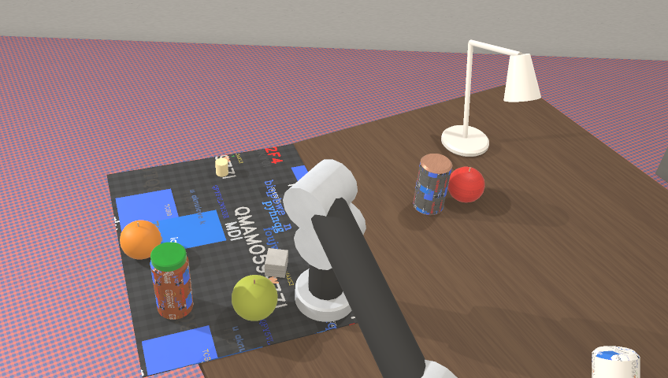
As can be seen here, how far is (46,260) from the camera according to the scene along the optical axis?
2.421 m

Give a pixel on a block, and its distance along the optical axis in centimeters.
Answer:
[276,262], 127.2 centimeters

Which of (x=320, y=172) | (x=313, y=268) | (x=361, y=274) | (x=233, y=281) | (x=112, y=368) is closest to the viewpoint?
(x=361, y=274)

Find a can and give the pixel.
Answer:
(432, 183)

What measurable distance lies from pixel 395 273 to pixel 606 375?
459 millimetres

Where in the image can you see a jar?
(172, 280)

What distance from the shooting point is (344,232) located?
1.041 m

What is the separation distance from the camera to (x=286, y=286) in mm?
1273

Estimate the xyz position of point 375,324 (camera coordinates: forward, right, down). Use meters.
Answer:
(0.975, 0.059, 0.194)

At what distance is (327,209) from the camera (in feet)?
3.466

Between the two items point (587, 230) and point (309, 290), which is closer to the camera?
point (309, 290)

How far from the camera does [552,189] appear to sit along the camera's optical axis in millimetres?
1548

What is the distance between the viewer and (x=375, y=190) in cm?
150.5

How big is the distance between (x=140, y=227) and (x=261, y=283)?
0.880ft

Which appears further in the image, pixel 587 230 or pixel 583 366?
pixel 587 230

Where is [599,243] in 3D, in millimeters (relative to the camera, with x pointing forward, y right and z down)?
(1419, 554, 114)

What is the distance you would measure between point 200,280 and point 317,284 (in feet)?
0.775

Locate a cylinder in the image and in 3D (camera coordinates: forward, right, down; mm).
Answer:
(221,167), at (1489, -246, -47)

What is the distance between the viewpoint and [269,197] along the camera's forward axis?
1464 mm

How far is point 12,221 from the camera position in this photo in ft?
8.393

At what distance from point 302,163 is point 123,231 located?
0.454m
